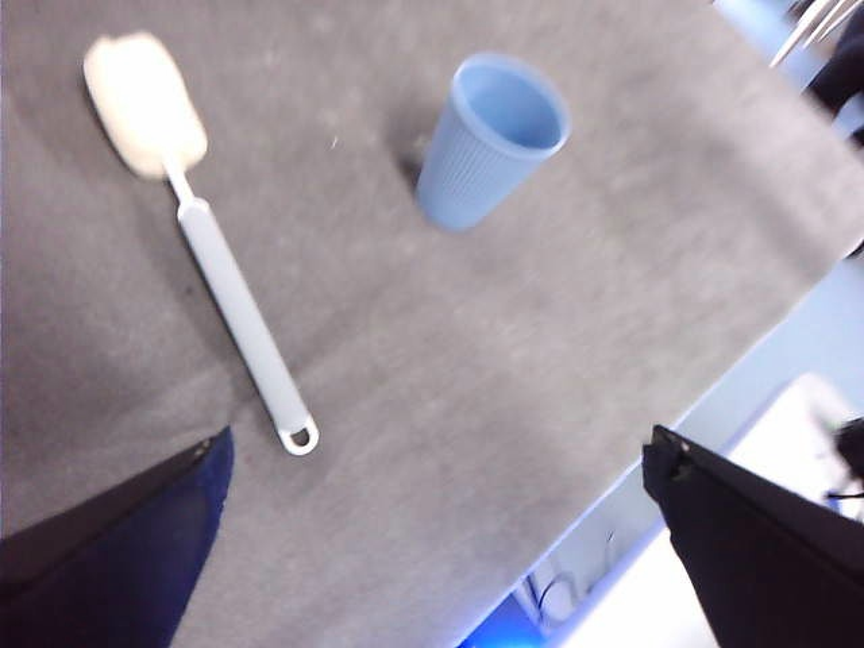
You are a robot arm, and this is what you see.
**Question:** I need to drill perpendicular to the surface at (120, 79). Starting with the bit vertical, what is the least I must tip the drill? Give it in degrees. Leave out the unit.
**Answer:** 24

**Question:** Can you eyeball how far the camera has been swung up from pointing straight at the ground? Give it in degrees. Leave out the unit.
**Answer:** 35

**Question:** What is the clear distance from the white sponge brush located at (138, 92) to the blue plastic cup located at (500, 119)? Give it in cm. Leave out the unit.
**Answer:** 13.5

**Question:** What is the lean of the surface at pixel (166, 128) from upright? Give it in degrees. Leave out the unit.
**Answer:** 48

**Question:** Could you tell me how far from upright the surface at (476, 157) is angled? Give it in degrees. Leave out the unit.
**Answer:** 13

